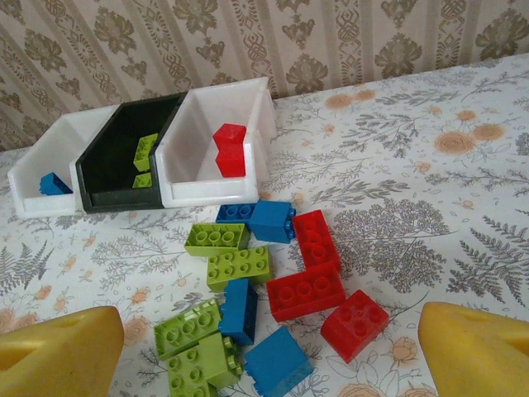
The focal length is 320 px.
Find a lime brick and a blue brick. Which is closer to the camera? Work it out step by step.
Lime brick: at (250, 264), depth ~ 31.4 cm
Blue brick: at (278, 364), depth ~ 23.5 cm
Compare the depths: 23.5 < 31.4
Answer: blue brick
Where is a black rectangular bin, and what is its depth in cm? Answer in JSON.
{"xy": [107, 171], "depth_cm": 45.5}
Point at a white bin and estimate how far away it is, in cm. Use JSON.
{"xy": [55, 152], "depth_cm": 51.0}
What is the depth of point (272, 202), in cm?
34.5
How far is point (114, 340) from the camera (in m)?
0.09
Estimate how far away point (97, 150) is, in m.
0.44
